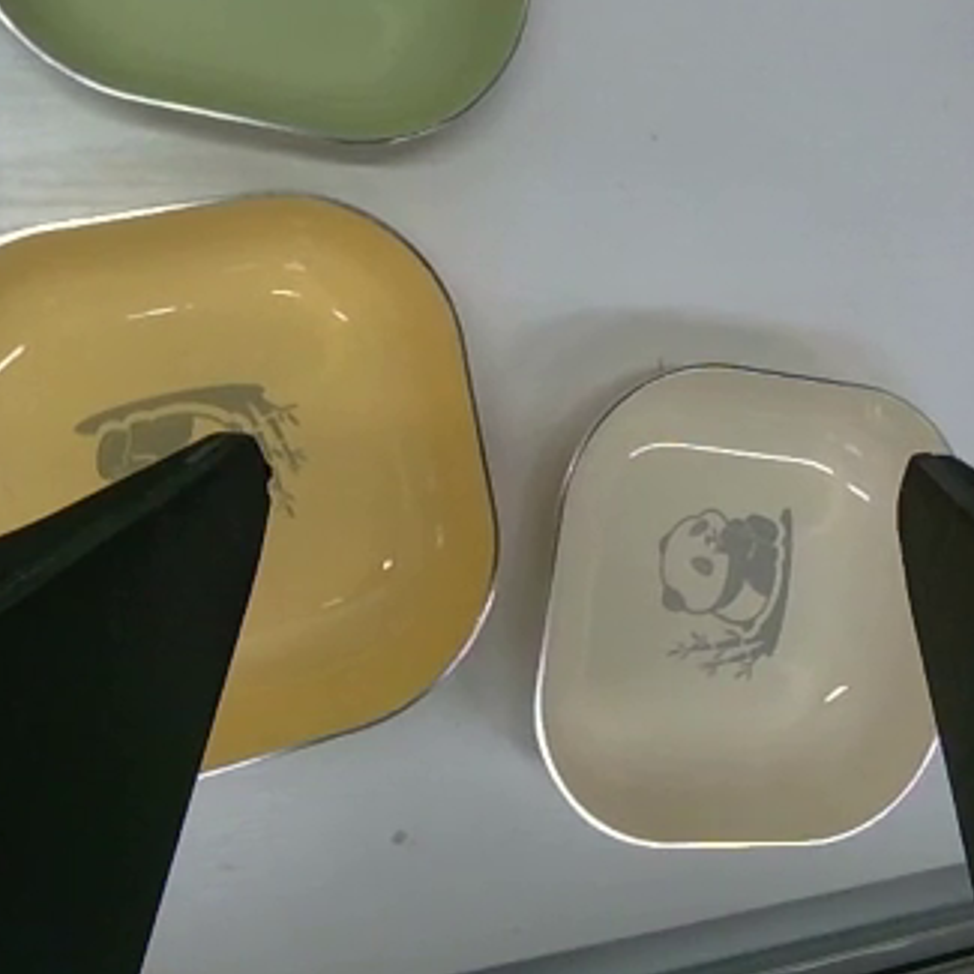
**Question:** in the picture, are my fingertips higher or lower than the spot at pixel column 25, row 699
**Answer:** In the picture, the fingertips appear higher than the spot at pixel column 25, row 699.

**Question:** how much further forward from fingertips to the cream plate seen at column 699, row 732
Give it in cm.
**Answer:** 6.2 cm.

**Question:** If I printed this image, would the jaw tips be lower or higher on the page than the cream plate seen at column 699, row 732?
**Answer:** In the image, the jaw tips appear higher than the cream plate seen at column 699, row 732.

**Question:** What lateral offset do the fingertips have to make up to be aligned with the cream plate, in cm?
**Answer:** 3.0 cm right, more or less.

